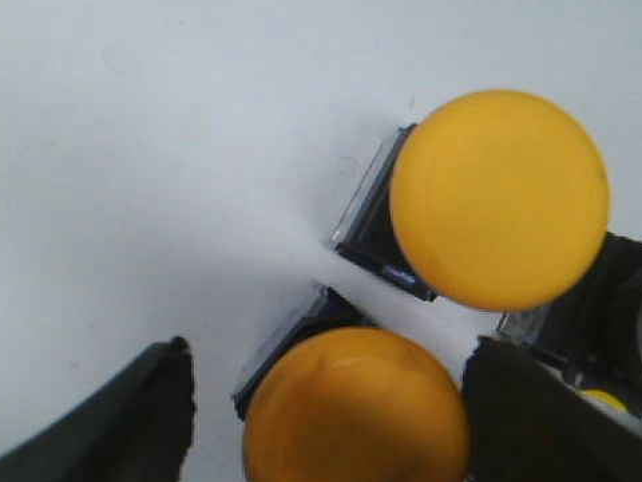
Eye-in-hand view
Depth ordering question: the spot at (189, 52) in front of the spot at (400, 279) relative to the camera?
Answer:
no
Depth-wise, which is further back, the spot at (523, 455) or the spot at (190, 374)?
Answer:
the spot at (190, 374)
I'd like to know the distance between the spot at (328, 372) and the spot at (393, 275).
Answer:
about 51mm
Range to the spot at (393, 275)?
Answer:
about 155mm
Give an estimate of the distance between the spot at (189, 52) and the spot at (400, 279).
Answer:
about 86mm
